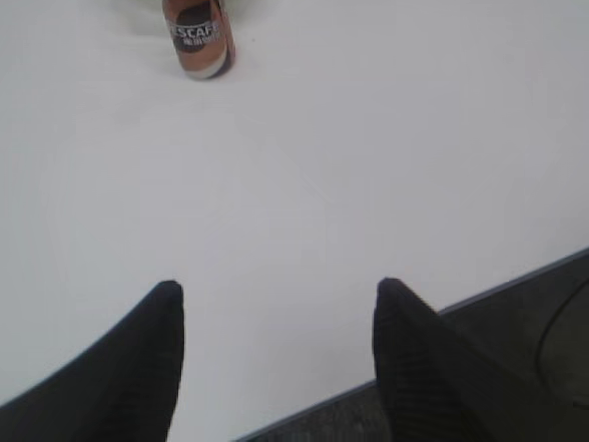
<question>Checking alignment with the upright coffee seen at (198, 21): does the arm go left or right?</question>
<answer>Left.</answer>
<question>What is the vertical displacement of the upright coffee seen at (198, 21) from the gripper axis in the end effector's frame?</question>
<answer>Up 51mm.</answer>
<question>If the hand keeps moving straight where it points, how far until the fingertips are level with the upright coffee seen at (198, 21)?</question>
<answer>364mm.</answer>
